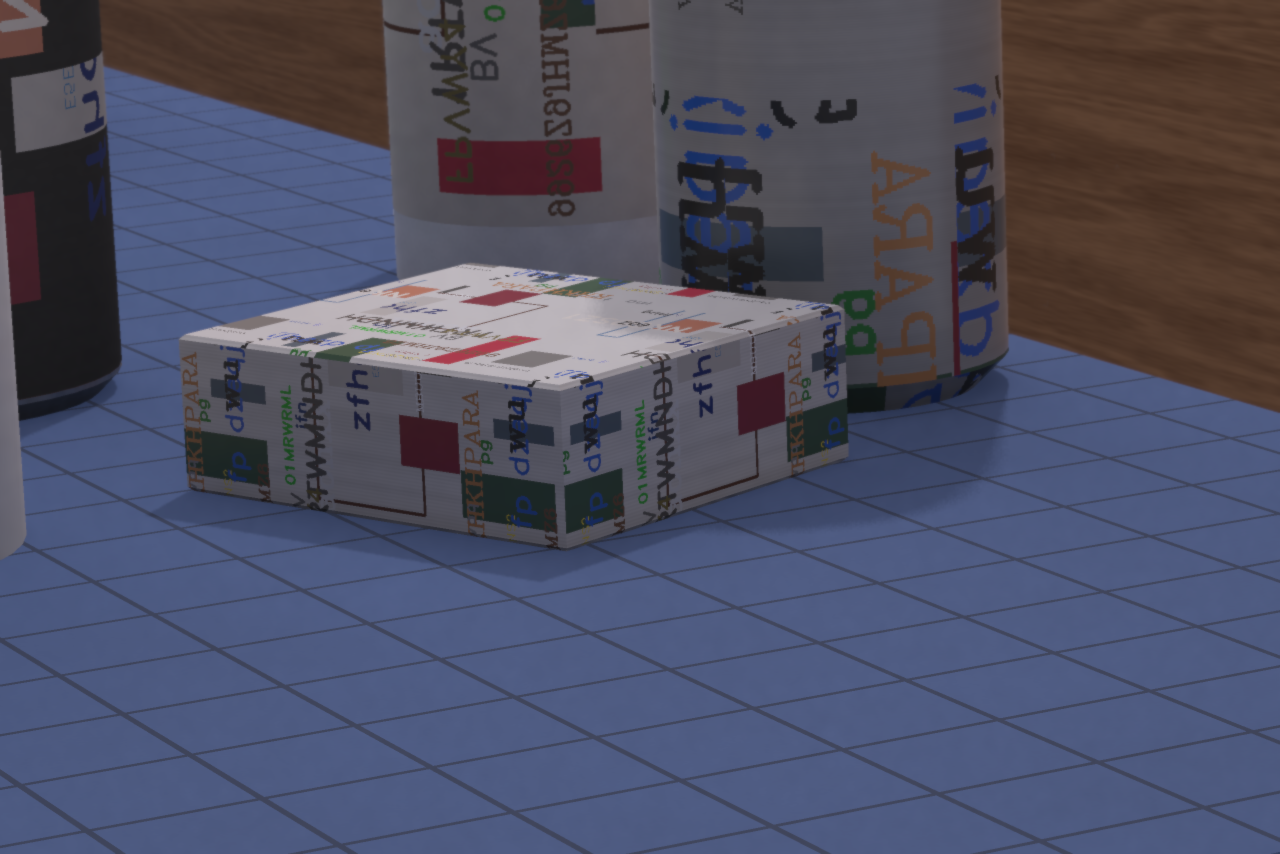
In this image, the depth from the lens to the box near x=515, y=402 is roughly 0.787 meters.
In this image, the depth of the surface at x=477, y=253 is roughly 1.004 meters.
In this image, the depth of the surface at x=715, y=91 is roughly 0.870 meters.
